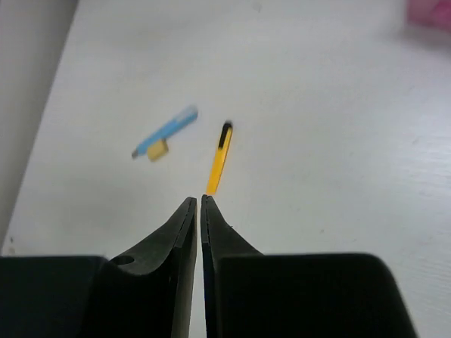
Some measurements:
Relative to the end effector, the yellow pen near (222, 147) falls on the right.
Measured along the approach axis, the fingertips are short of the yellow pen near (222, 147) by 19.7 centimeters.
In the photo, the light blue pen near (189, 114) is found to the left of the gripper.
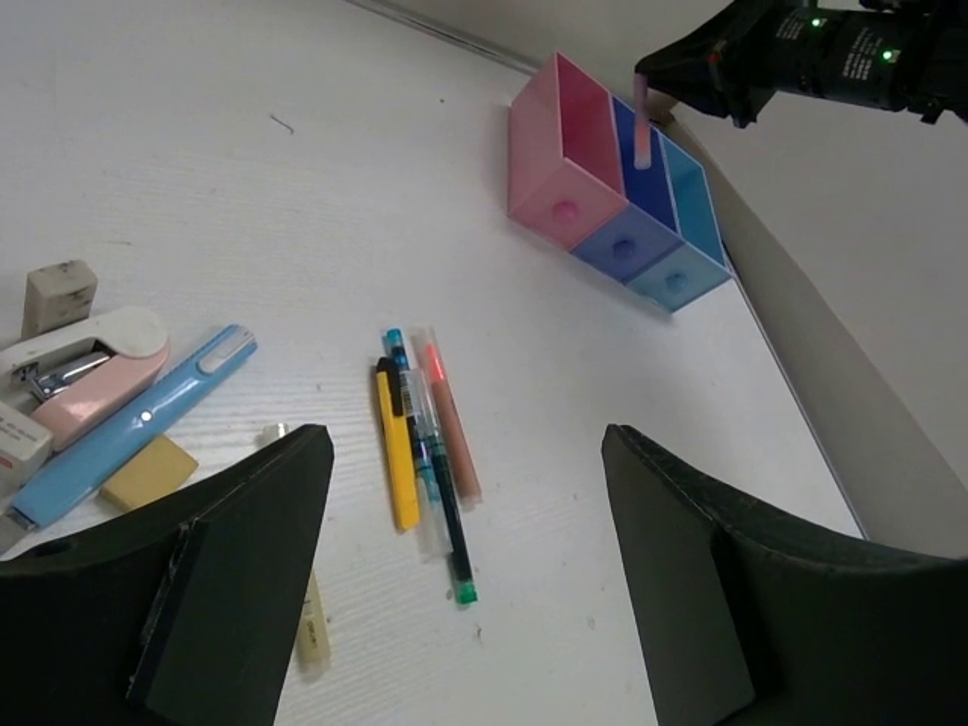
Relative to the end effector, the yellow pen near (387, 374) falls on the left.
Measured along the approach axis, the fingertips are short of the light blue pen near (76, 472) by 3.7 centimeters.
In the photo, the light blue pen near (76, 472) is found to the left of the gripper.
